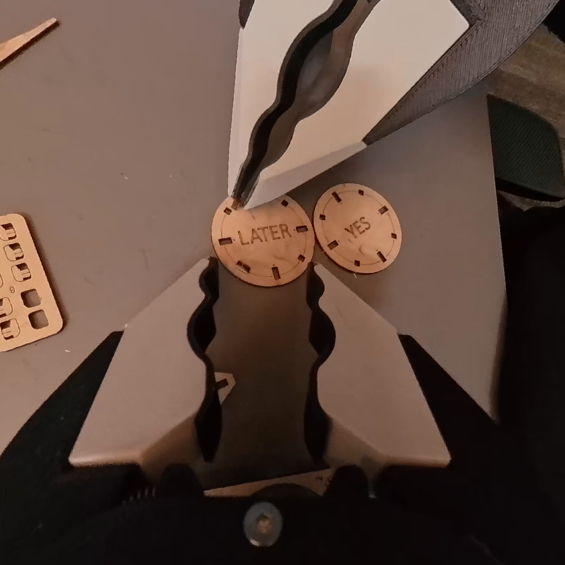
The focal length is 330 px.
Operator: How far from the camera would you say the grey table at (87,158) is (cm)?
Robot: 15.2cm.
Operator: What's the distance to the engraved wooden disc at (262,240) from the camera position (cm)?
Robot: 16.5cm.
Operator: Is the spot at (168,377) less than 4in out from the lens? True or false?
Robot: True.
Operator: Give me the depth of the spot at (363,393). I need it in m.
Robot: 0.076m.
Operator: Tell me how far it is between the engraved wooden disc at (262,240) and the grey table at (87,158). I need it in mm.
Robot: 89mm.
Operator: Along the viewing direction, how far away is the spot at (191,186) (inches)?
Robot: 6.5in.
